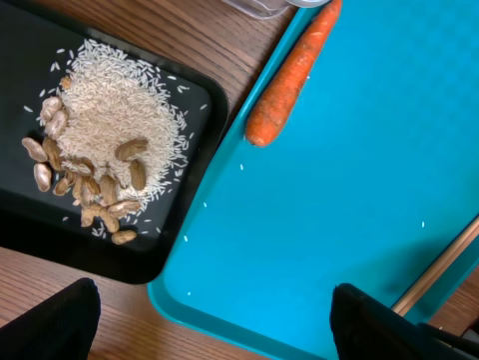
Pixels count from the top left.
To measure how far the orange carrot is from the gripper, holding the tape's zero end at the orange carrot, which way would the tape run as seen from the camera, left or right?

left

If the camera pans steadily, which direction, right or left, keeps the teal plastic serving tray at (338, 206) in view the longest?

right

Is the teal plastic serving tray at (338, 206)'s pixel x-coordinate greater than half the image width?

yes

